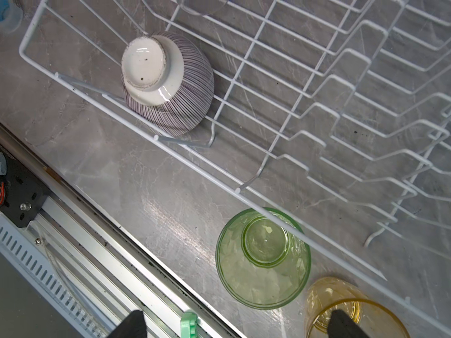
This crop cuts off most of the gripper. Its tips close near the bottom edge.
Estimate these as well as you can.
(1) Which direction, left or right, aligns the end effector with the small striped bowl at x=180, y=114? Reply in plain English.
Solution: Easy: left.
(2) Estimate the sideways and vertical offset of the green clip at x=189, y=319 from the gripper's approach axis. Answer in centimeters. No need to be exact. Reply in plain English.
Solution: The in-plane displacement from the gripper axis to the green clip at x=189, y=319 amounts to 6 cm to the left and 17 cm down.
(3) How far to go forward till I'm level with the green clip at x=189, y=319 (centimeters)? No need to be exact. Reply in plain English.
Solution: Looks like 12 cm.
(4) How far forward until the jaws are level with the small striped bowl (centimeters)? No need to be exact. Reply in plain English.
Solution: Something like 20 cm.
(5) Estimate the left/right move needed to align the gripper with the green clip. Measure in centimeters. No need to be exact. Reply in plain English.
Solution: Roughly 6 cm to the left for the green clip.
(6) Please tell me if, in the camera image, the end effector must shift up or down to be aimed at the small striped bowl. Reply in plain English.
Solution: Move the hand up.
